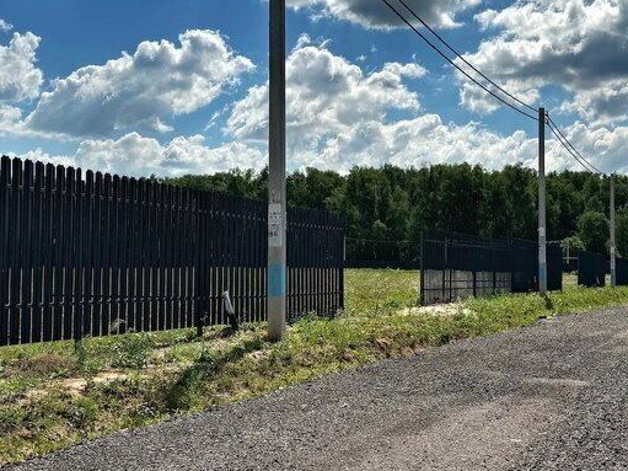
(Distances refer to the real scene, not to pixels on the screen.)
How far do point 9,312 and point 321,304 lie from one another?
27.6 ft

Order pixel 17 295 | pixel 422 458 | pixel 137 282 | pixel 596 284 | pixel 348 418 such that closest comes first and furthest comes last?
1. pixel 422 458
2. pixel 348 418
3. pixel 17 295
4. pixel 137 282
5. pixel 596 284

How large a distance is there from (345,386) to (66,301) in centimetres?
412

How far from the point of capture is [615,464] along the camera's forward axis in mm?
4974

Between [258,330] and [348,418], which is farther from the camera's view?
[258,330]

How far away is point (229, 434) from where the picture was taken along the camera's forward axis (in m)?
6.22

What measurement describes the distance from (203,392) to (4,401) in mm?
2105

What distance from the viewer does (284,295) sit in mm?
11905

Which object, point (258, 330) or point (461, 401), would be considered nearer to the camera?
point (461, 401)

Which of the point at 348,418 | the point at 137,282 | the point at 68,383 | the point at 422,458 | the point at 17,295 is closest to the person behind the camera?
the point at 422,458

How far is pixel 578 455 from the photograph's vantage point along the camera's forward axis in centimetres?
522

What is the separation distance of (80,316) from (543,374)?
6.27 meters

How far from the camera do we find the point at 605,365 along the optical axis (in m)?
10.1

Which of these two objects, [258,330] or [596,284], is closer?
[258,330]

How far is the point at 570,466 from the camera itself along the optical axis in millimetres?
4930

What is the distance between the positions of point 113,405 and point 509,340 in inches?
346

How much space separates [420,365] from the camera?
10.5 meters

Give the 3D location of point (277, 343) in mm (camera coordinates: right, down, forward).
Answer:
(-553, 1660, 11459)

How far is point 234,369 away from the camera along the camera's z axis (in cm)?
944

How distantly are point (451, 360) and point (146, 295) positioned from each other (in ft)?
15.6

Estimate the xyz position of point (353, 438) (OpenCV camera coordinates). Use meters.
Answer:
(0.32, 1.65, 6.01)

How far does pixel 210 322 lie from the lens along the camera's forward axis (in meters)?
13.2

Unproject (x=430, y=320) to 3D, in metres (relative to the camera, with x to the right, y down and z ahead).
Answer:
(2.46, 1.79, 15.65)
